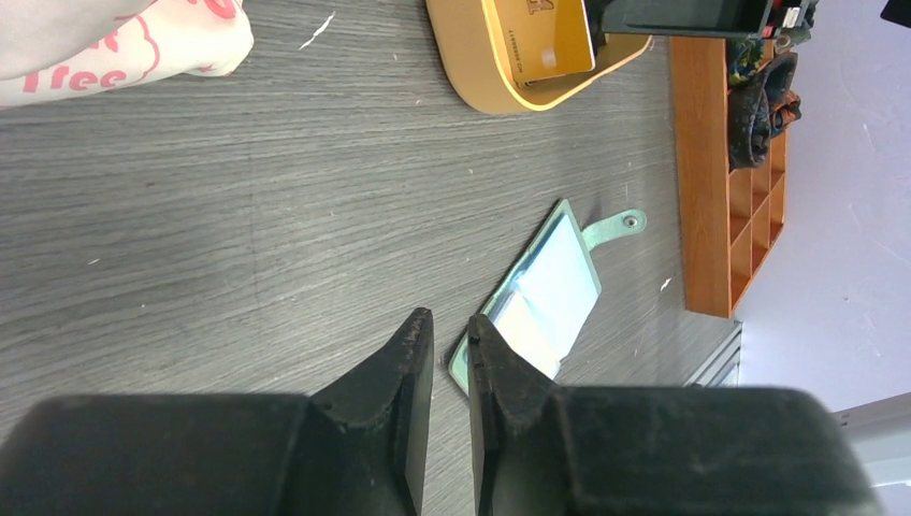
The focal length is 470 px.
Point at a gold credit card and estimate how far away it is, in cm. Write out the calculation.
Pixel: (545, 24)
Endpoints: (506, 42), (588, 26)
Apparent size = √((588 - 506)² + (42 - 26)²) = 84 px
Physical size ≈ 4.7 cm
Depth = focal length × physical size / apparent size = 470 × 4.7 / 84 = 26.3 cm
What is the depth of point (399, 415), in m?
0.070
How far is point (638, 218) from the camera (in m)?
0.369
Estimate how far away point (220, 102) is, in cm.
17.9
